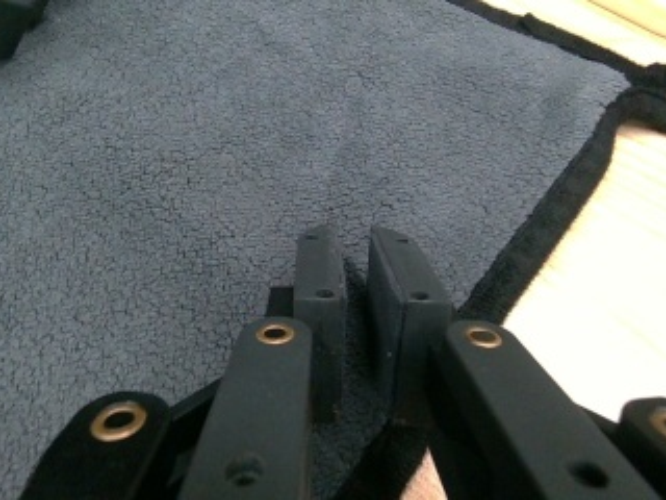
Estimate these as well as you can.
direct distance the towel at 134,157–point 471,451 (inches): 4.0
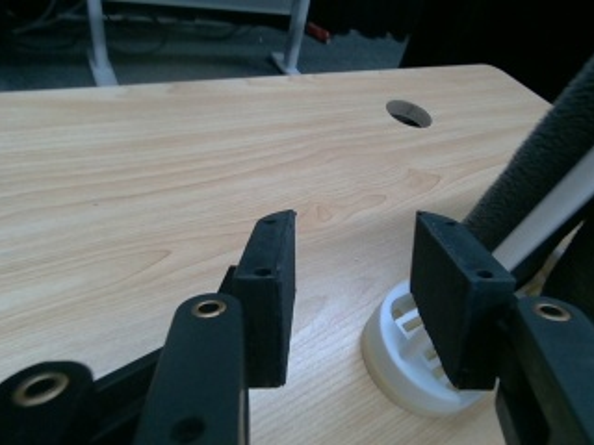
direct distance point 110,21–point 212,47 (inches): 16.6
